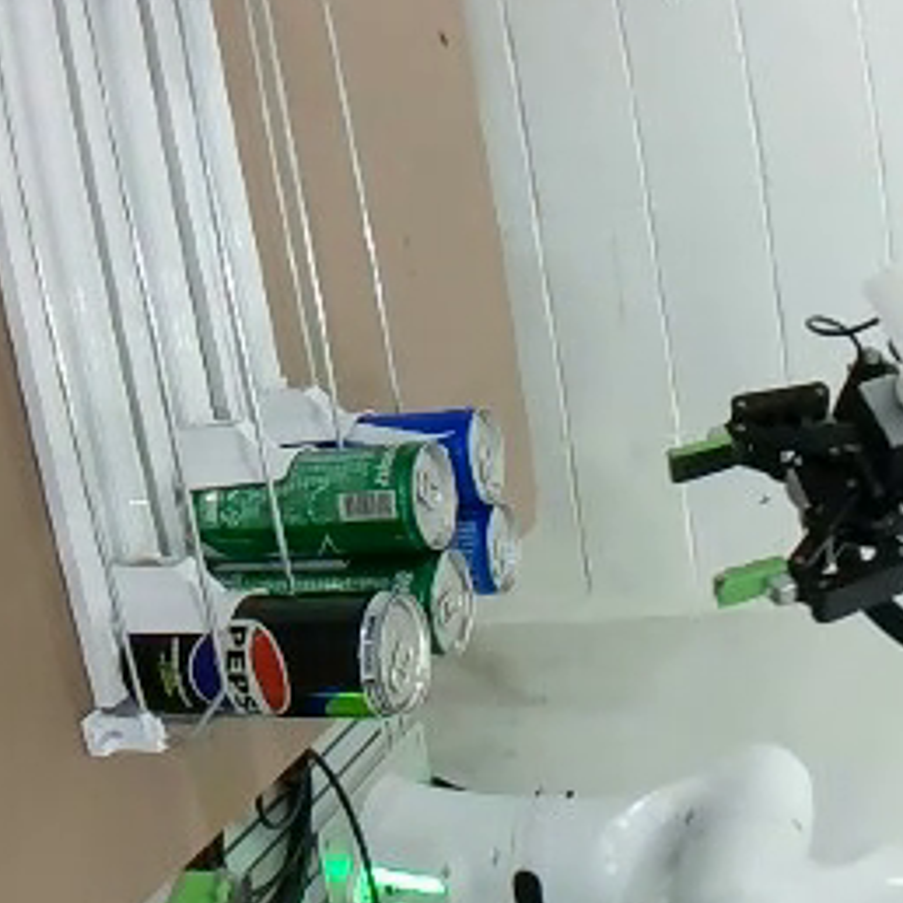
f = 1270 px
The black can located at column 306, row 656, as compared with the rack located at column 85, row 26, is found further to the right in the image.
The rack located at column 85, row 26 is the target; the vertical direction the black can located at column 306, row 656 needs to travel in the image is up.
